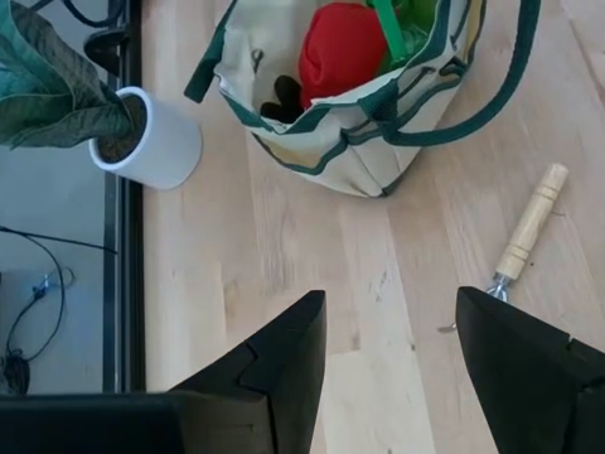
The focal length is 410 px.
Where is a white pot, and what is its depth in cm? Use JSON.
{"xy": [160, 164], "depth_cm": 44.0}
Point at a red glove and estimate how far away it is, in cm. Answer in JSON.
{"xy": [342, 56], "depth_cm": 29.1}
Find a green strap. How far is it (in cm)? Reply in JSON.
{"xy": [435, 138], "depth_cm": 28.0}
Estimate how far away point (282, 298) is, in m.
0.389
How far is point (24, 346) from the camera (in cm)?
183.3
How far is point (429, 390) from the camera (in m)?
0.319
